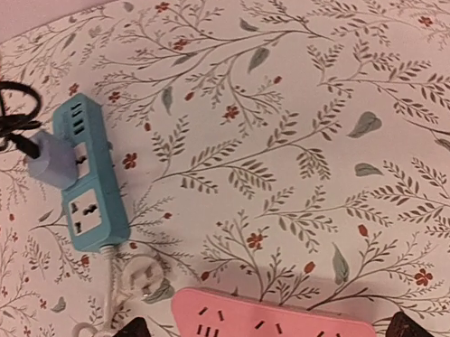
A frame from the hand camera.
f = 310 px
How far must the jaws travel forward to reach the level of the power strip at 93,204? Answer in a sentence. The fingertips would come level with the power strip at 93,204 after a forward move of 14.5 cm.
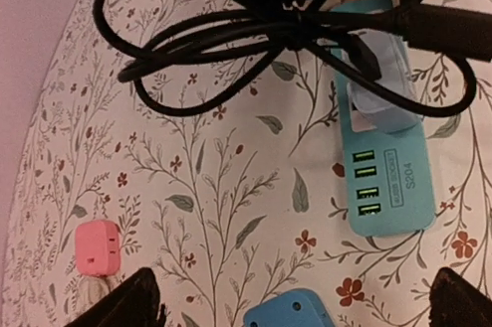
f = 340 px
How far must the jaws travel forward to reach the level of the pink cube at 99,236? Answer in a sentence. The fingertips would come level with the pink cube at 99,236 after a forward move of 14.8 cm.
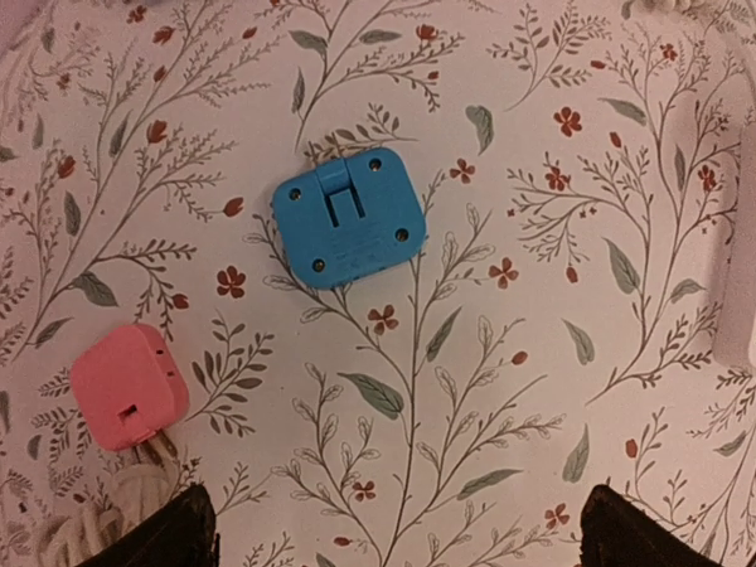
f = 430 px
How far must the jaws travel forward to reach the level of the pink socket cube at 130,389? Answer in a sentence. The fingertips would come level with the pink socket cube at 130,389 after a forward move of 8.9 cm.
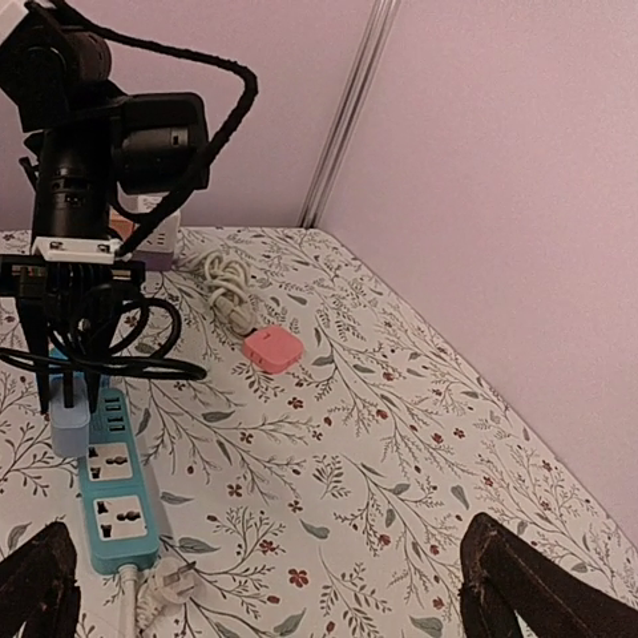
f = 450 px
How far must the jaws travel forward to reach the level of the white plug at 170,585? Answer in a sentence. The fingertips would come level with the white plug at 170,585 after a forward move of 10.4 cm.
